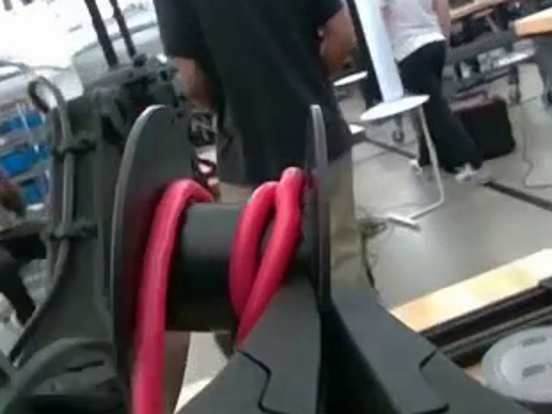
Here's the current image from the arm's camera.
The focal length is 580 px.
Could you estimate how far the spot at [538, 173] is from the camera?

~340.7 centimeters

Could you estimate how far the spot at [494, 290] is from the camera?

~73.8 centimeters

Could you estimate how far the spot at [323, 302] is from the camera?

~9.1 centimeters

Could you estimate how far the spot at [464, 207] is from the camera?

~332.8 centimeters

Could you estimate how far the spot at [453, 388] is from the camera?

~6.4 centimeters

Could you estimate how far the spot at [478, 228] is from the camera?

~296.1 centimeters

